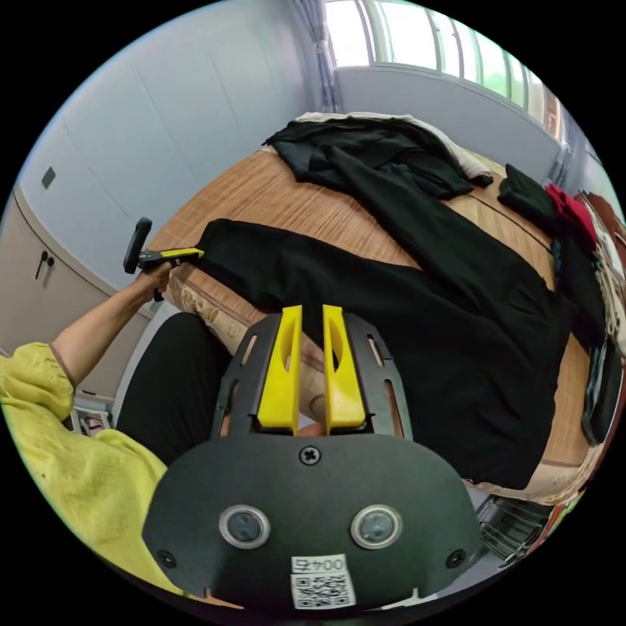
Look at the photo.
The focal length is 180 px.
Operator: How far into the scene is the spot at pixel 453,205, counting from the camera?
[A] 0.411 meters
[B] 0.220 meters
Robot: A
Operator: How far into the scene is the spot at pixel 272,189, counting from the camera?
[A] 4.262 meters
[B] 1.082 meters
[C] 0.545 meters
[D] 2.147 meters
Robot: C
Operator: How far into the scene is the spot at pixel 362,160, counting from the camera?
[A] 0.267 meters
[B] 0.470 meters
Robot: B
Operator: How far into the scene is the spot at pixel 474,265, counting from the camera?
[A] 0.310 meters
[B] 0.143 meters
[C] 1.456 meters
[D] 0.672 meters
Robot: A
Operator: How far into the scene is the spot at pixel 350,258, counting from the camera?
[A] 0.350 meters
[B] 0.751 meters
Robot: A
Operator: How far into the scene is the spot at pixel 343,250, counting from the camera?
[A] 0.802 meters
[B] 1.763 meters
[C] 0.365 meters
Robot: C
